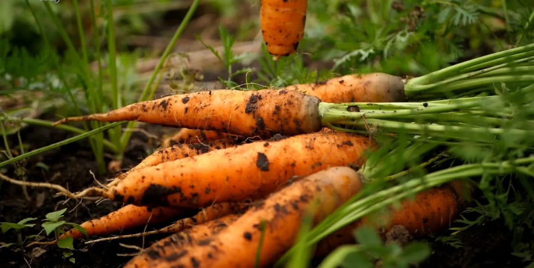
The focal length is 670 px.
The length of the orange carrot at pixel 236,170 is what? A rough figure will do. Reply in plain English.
The estimate for the length of the orange carrot at pixel 236,170 is 6 inches.
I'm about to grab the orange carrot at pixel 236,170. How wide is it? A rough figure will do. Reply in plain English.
The orange carrot at pixel 236,170 has a width of 1 inch.
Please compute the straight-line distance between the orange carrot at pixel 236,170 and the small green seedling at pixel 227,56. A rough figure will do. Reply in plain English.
distance from the orange carrot at pixel 236,170 to the small green seedling at pixel 227,56 is roughly 4 inches
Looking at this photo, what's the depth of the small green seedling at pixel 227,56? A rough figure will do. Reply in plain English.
The depth of the small green seedling at pixel 227,56 is 18 inches.
